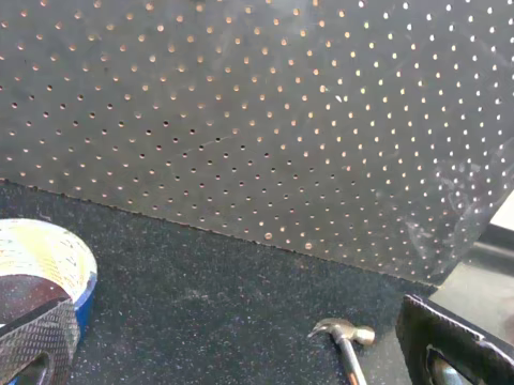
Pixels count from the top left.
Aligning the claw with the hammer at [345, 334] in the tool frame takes 9.2 cm right and 18.0 cm down.
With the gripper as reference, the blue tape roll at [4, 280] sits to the left.
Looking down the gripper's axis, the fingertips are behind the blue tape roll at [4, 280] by 11.4 cm.
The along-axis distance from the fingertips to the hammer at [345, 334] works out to 14.2 cm.
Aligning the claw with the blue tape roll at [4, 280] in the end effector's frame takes 16.9 cm left and 9.7 cm down.
